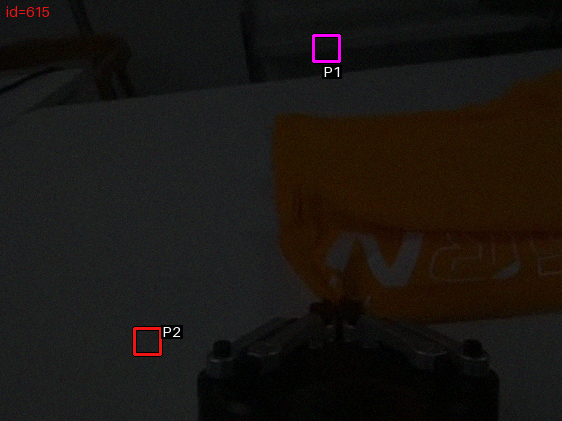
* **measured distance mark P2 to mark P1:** 1.160 meters
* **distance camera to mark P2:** 0.234 meters
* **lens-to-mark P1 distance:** 1.202 meters
